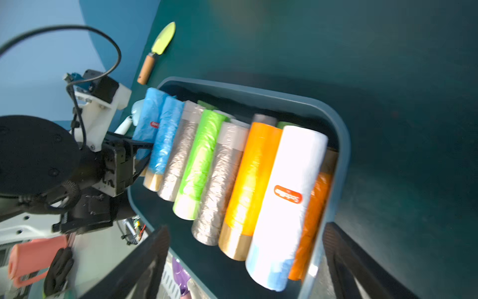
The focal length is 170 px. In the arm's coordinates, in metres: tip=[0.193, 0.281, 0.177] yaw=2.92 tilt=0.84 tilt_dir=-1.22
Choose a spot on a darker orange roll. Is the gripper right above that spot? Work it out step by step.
Darker orange roll: at (312, 220)
Going straight down, the gripper lands at: (286, 216)
Gap right in the image ≈ 0.017 m
Gap up in the image ≈ -0.007 m
Image right, in the arm's axes = (cos(yaw), sin(yaw)) = (cos(2.92), sin(2.92)) = (-0.976, 0.220)
Image up, in the arm's axes = (-sin(yaw), cos(yaw)) = (-0.220, -0.976)
Move = gap right × image right + gap up × image up = 0.017 × (-0.976, 0.220) + (-0.007) × (-0.220, -0.976) = (-0.015, 0.011) m
New position = tip + move = (0.193, 0.281) + (-0.015, 0.011) = (0.178, 0.292) m
Distance to move = √((-0.015)² + 0.011²) = 0.019 m
Lined up (within 0.02 m)? 0.019 < 0.02, so yes
